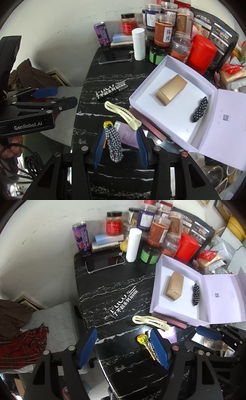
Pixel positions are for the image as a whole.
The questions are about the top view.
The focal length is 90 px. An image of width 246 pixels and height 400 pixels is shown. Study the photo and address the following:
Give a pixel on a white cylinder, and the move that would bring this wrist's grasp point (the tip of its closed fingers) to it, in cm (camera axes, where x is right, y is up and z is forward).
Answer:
(138,46), offset (6.2, 24.8, 16.2)

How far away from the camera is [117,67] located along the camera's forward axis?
356 mm

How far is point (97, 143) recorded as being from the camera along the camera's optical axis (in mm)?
87

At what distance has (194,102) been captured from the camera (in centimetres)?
24.4

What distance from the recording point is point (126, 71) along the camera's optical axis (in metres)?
0.340

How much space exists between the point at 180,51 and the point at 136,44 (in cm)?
15.9

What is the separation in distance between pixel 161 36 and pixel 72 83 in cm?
83.6

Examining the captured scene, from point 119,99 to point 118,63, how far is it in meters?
0.169

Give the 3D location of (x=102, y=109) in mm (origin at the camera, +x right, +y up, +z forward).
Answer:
(-59, -13, 294)

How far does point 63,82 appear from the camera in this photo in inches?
30.24

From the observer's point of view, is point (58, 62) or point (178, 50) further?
point (58, 62)

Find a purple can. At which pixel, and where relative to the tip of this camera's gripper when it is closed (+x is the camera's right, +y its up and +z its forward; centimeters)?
(102, 36), offset (-9.0, 36.4, 23.2)

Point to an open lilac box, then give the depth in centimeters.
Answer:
(147, 83), 27.1 centimeters

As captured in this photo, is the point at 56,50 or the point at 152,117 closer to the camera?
the point at 152,117

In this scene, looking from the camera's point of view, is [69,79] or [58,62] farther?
[69,79]

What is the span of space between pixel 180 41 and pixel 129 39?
23.2cm

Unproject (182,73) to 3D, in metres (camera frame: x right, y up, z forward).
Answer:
(0.222, 0.114, 0.279)

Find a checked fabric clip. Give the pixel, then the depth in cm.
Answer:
[114, 143], 21.6 cm

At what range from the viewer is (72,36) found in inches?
14.99

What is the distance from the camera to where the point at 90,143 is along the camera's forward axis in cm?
25.5

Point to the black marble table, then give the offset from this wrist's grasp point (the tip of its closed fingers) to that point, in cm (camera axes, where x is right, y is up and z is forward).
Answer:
(92, 74), offset (-12.0, 16.5, 23.7)

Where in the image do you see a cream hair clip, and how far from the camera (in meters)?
(123,115), 0.252 meters

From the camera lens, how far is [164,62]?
11.22 inches
